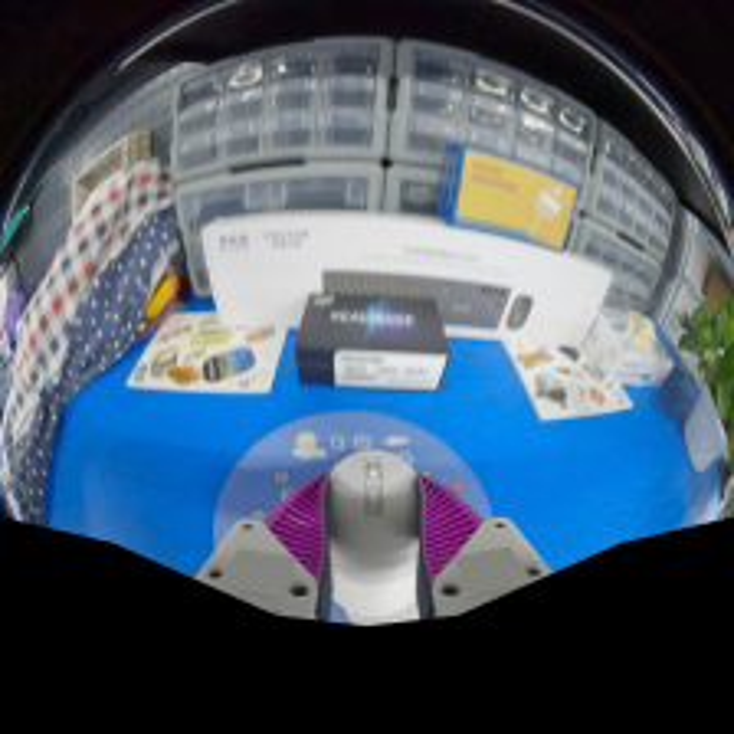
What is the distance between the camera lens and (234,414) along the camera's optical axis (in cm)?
25.3

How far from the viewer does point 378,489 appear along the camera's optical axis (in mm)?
127

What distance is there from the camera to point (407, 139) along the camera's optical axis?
0.24m

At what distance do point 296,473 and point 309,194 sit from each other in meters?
0.30

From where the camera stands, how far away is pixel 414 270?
29.3 cm

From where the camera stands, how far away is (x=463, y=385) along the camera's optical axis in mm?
297

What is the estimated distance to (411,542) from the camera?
0.402 feet

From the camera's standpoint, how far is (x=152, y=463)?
7.89 inches

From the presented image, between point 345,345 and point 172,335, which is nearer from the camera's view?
point 345,345

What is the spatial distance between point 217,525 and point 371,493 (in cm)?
14.1

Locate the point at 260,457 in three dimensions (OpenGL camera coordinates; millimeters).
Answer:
(-90, -76, -221)

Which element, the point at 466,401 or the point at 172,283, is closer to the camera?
the point at 466,401

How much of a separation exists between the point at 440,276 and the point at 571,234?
230 mm

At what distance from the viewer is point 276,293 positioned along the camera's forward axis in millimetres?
313

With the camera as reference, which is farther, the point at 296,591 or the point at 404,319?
the point at 404,319

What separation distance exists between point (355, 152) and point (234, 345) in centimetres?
26.9

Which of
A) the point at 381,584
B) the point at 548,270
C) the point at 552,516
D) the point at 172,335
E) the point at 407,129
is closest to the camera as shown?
the point at 381,584

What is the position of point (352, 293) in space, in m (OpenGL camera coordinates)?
(-0.017, 0.081, -0.314)

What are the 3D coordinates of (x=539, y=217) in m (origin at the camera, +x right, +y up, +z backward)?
(0.186, 0.160, -0.237)

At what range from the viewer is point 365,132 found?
23.7 cm

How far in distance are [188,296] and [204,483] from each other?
33.1cm

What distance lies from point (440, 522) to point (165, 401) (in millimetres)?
294

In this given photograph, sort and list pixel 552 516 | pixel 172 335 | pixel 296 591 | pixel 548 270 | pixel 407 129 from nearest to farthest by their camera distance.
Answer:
pixel 296 591 < pixel 552 516 < pixel 407 129 < pixel 548 270 < pixel 172 335
